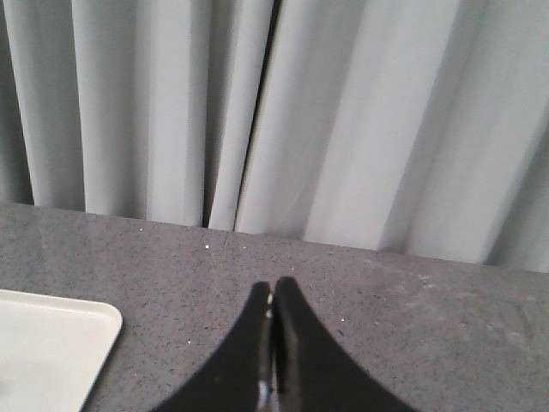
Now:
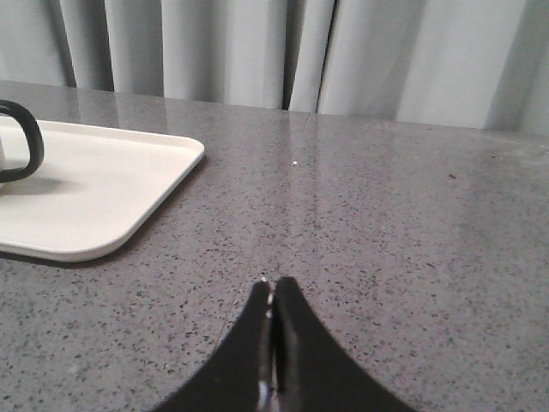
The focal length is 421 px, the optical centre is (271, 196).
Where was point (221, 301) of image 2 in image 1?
out of view
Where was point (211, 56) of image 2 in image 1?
[134, 170]
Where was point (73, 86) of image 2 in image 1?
out of view
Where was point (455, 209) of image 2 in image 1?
hidden
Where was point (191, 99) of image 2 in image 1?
[114, 213]
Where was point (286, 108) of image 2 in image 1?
[206, 225]
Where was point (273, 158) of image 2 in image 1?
[188, 315]
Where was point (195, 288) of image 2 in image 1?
out of view
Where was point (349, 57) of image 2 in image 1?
[263, 188]
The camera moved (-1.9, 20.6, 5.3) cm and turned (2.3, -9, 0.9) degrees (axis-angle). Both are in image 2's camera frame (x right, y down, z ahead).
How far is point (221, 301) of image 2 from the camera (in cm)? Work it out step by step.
Same point in image 1: out of view, so can't triangulate
Estimated depth ≈ 25.1 cm
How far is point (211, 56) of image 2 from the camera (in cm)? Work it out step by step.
Same point in image 1: (134, 170)
Lens distortion: small
With the camera's turn undone = (134, 170) rotated by (-2.3, 9, -0.9) degrees = (204, 189)
Parallax in y = 189 − 56 = 133 px
Pixels from centre = 189 − 196 = -7 px
Depth = (focal length × move down − pixels from centre × move ahead) ÷ parallax = (421 × 20.6 − (-7) × 5.3) ÷ 133 = (8672.6 − (-37.1)) ÷ 133 = 8709.7 ÷ 133 = 65.5 cm
